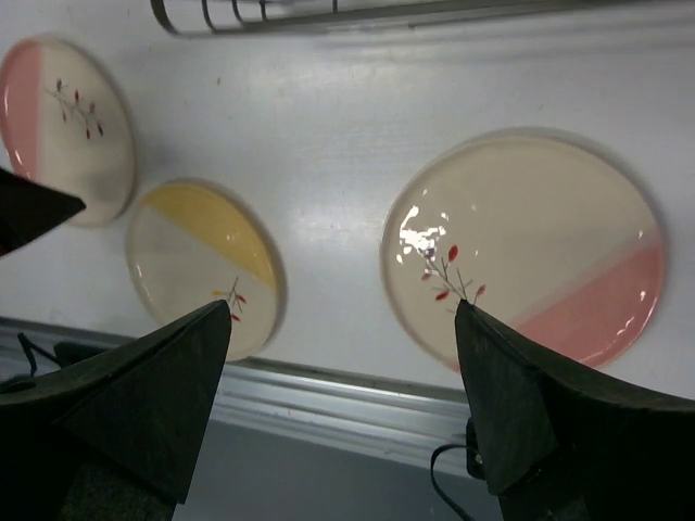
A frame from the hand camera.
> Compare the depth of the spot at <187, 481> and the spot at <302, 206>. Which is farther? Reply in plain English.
As for the spot at <187, 481> and the spot at <302, 206>, the farther away is the spot at <302, 206>.
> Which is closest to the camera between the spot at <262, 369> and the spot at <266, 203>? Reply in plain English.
Of the spot at <262, 369> and the spot at <266, 203>, the one in front from the camera's view is the spot at <266, 203>.
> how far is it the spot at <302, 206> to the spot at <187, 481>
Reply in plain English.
As the crow flies, the spot at <302, 206> to the spot at <187, 481> is 30.9 cm.
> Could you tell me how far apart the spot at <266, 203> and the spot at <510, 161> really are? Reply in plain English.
From the spot at <266, 203> to the spot at <510, 161> it is 22.8 cm.
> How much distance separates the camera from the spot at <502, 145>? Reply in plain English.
The depth of the spot at <502, 145> is 31.4 cm.
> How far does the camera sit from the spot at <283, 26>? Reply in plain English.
Relative to the camera, the spot at <283, 26> sits at a depth of 35.2 cm.
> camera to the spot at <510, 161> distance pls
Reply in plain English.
The estimated depth of the spot at <510, 161> from the camera is 31.5 cm.
